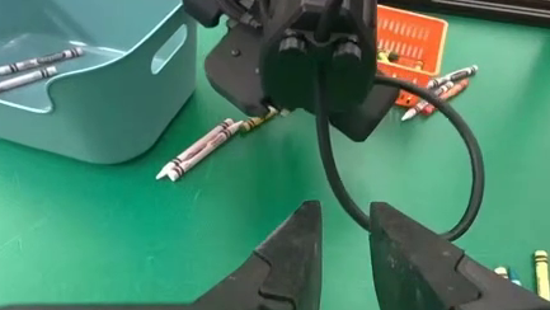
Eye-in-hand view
Would at least one of these be false in the camera view: 'the yellow crayon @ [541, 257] is left of the gripper', 'the gripper is right of the yellow crayon'? Answer: yes
Coming at the yellow crayon from the side nearest the gripper: is that from the right or left in the image? Answer: left
